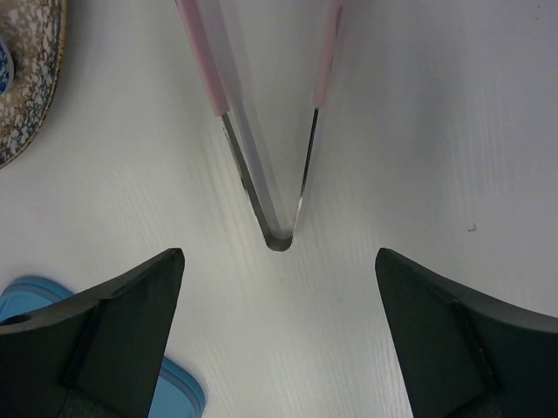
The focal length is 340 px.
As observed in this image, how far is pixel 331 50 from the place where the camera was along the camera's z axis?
16.9 cm

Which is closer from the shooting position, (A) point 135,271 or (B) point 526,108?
(A) point 135,271

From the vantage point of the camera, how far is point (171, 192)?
21.3 centimetres

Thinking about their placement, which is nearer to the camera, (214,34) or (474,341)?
(474,341)

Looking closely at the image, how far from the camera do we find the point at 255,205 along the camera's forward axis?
0.207m

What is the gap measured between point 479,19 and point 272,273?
174mm

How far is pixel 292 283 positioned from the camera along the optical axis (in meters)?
0.224

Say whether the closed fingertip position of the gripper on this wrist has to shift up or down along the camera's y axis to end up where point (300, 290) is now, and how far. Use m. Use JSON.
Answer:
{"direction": "down", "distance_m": 0.032}

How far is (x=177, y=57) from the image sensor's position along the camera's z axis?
182 mm

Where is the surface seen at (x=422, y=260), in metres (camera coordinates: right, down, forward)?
(0.084, 0.029, 0.203)

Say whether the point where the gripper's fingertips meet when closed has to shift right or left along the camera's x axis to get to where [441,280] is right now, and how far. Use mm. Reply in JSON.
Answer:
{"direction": "right", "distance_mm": 51}

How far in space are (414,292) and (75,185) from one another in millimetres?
216

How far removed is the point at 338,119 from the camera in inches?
7.12

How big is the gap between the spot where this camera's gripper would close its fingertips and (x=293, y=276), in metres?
0.076

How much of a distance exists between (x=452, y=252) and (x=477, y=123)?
0.074 m

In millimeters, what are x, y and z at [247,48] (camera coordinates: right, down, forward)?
(-18, -85, 175)

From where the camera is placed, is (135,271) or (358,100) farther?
(358,100)

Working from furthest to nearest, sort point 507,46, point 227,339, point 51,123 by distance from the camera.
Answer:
point 227,339 → point 51,123 → point 507,46

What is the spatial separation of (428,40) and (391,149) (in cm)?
5.4

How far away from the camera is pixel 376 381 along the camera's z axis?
0.800 feet

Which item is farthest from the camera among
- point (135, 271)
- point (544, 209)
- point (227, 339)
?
point (227, 339)

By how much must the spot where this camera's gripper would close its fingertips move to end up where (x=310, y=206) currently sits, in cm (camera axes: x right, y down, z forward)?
(1.8, -2.3, 5.3)

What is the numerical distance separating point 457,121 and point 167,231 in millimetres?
182

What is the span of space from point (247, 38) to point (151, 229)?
132 mm

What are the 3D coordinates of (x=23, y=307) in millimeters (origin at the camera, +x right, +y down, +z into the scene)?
(-200, 74, 261)

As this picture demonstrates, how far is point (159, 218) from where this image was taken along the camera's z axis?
8.72 inches

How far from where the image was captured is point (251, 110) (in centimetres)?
18.7
